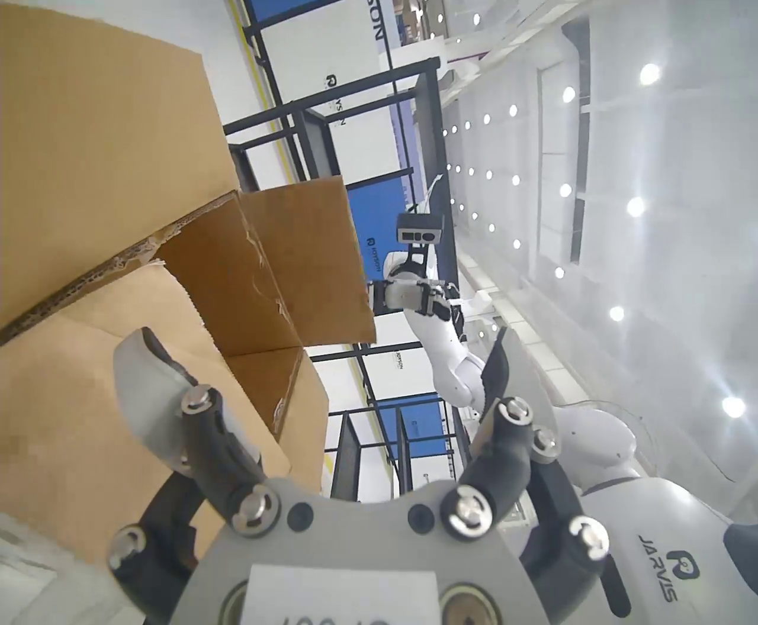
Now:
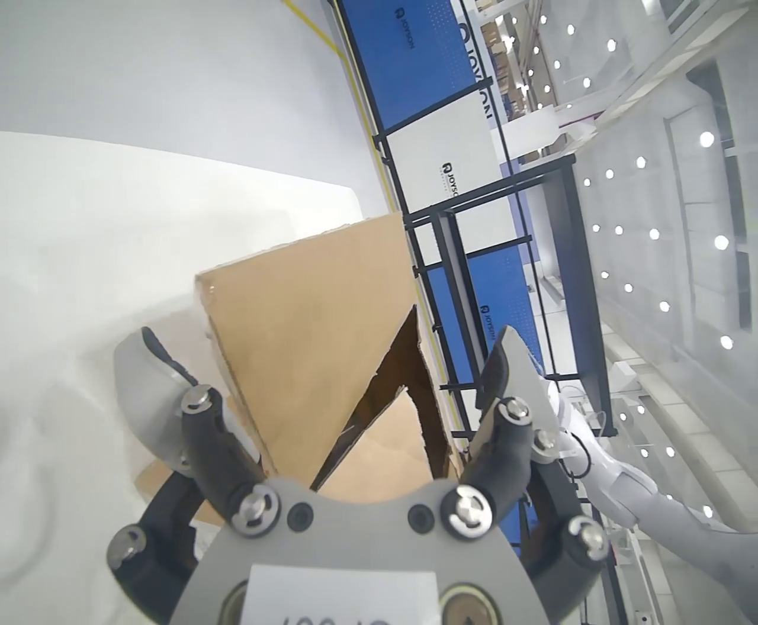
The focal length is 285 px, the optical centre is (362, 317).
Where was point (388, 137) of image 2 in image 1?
[263, 32]
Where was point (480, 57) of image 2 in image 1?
out of view
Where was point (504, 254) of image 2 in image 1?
[389, 185]
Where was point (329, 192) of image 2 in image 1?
hidden
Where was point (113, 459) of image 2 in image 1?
out of view
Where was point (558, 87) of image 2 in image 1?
[450, 19]
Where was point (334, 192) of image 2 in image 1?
hidden
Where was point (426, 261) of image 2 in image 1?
hidden
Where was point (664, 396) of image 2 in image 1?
[510, 316]
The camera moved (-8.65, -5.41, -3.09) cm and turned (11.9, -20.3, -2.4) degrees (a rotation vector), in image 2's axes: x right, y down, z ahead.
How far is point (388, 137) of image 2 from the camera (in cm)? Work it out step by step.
Same point in image 1: (263, 32)
Lens distortion: too large to triangulate
Estimated depth: about 281.3 cm
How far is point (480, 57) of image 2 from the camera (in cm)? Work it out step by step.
Same point in image 1: out of view, so can't triangulate
Estimated depth: about 230.6 cm
